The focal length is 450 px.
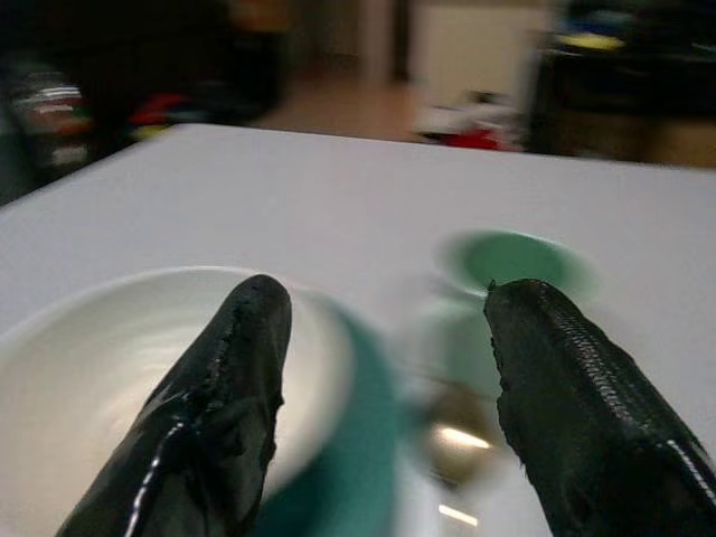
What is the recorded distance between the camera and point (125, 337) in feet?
0.791

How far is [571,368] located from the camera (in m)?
0.068

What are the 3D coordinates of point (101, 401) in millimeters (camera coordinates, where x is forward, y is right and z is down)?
(220, -126, 68)

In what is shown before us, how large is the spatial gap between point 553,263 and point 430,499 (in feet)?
0.563

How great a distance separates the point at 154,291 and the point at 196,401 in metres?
0.210

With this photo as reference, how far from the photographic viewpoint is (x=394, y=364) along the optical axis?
29.2 centimetres

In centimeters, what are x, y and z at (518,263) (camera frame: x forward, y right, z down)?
(31.4, 11.1, 0.0)

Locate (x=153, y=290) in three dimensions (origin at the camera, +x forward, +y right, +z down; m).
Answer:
(0.251, -0.114, 0.015)

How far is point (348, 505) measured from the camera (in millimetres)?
209

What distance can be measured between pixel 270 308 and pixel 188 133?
86.6cm

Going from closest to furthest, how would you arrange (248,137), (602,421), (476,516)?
1. (602,421)
2. (476,516)
3. (248,137)

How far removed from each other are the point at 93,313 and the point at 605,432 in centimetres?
24.5

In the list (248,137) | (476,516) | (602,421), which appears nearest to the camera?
(602,421)

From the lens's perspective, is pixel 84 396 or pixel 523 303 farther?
pixel 84 396

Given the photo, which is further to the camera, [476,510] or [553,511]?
[476,510]

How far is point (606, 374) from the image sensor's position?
6.4cm

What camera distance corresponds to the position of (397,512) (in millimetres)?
211

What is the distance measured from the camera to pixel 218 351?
0.069 meters

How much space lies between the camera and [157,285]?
251mm

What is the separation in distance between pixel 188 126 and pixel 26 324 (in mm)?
741

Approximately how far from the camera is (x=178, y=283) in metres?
0.254

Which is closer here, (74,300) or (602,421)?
(602,421)

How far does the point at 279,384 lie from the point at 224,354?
0.018 m
